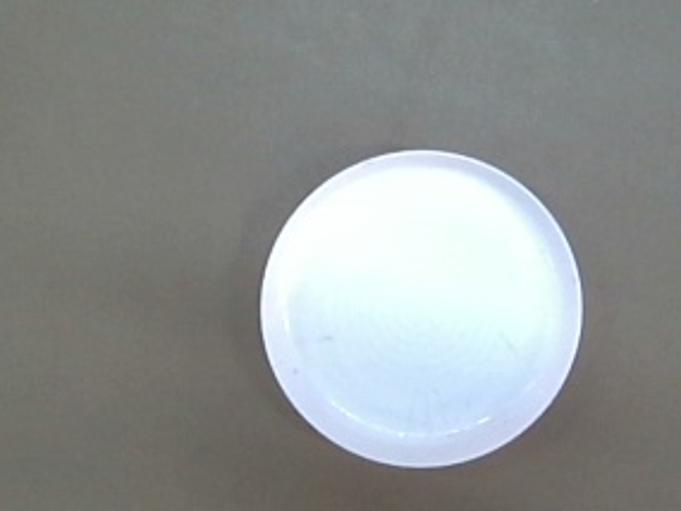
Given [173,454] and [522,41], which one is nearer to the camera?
[522,41]

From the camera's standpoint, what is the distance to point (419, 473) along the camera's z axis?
558 millimetres

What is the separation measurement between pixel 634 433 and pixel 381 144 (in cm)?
23.0

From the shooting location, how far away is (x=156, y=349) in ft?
1.850

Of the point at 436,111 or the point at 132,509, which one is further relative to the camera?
the point at 132,509

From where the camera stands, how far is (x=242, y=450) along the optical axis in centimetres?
56.6

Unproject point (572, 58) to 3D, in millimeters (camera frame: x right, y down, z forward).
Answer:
(132, -111, 527)

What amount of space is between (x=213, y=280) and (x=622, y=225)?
24.3 centimetres

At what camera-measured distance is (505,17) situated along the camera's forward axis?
528mm

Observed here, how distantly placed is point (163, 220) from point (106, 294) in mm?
57

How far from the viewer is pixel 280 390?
22.05 inches

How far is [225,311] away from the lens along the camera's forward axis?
55.8 cm

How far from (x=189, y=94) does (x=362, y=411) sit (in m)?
0.211

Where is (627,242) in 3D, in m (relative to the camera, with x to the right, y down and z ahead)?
(0.168, -0.007, 0.534)

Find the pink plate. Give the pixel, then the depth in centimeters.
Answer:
[424, 309], 54.2 centimeters

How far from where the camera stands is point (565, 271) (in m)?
0.527

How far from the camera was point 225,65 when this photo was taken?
544mm
